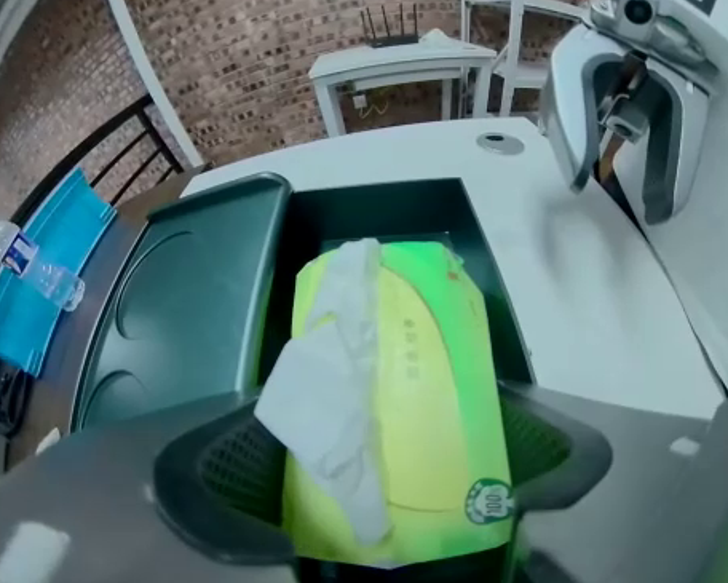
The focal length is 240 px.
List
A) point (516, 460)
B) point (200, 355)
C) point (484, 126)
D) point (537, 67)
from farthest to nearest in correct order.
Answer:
point (537, 67) → point (484, 126) → point (200, 355) → point (516, 460)

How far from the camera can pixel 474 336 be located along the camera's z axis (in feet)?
0.327

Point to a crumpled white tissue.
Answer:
(329, 403)

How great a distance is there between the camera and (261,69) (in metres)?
1.212

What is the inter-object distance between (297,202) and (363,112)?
1832 mm

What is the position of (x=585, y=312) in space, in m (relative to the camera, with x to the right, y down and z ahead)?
(0.167, 0.020, 0.141)

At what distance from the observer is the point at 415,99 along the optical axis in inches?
55.92

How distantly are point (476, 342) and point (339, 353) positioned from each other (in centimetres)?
5.9

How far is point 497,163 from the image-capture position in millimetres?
243

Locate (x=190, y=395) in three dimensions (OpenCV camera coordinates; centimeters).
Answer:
(-7.8, 4.8, 9.5)

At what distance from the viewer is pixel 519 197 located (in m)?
0.210

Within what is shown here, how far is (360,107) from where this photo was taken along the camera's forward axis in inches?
57.95

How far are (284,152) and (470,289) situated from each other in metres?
0.376

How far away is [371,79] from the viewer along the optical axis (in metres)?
0.820

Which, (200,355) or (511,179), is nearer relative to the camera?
(200,355)

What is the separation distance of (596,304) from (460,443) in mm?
163

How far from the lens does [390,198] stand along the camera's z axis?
171 mm

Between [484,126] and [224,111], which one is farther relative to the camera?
[224,111]
